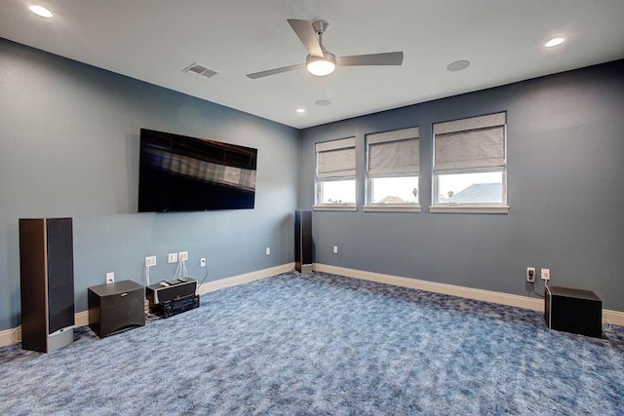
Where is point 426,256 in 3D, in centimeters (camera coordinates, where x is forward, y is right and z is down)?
(412, 160, 68)

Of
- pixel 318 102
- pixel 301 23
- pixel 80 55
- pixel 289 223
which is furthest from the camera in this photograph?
pixel 289 223

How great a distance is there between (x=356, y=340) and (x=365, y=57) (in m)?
2.35

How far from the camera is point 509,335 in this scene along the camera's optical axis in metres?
2.70

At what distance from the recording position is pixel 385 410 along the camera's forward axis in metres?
1.75

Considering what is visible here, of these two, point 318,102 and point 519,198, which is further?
point 318,102

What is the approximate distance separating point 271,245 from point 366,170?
6.59ft

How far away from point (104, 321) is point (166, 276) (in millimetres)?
1004

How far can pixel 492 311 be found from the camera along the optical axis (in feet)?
10.8

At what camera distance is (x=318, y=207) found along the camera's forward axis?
17.4 feet

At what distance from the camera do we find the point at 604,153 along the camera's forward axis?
299 cm

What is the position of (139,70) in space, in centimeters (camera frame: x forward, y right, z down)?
(312, -182, -146)

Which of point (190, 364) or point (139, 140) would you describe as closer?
point (190, 364)

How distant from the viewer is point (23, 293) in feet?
8.15

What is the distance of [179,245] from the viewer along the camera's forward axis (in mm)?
3779

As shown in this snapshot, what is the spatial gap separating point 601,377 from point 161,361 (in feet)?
10.5

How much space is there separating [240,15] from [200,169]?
2.02 metres

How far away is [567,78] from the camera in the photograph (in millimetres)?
3162

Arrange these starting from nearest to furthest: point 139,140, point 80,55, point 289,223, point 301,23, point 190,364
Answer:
point 301,23, point 190,364, point 80,55, point 139,140, point 289,223

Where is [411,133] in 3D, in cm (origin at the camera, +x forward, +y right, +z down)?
(425, 144, -107)

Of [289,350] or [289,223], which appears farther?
[289,223]

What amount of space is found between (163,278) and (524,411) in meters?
3.62

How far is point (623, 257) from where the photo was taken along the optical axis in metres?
2.90
